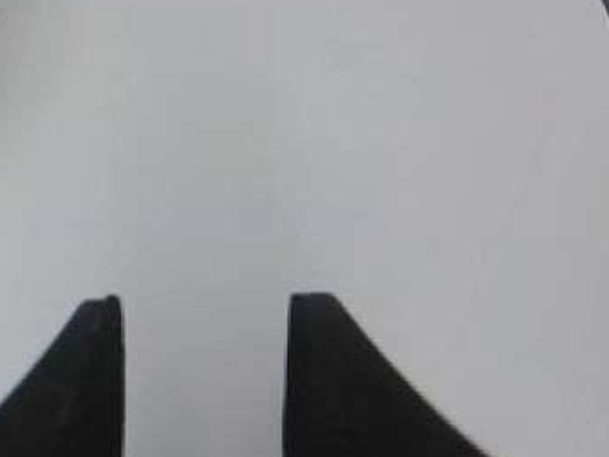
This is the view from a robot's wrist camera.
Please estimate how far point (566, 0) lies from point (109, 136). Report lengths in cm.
26.3
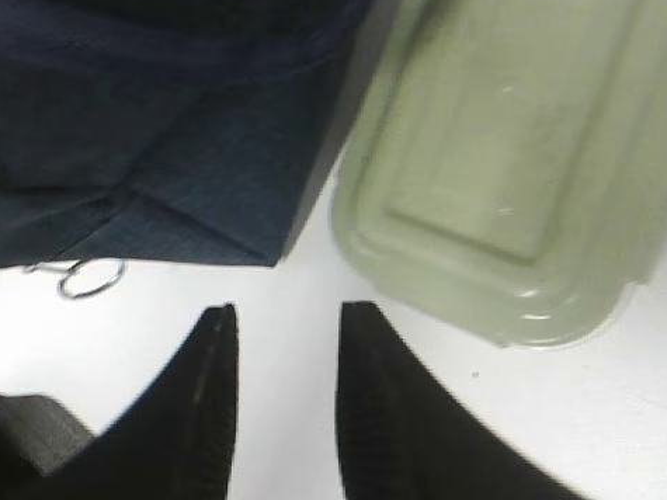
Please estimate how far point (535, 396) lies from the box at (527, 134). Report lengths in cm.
10.6
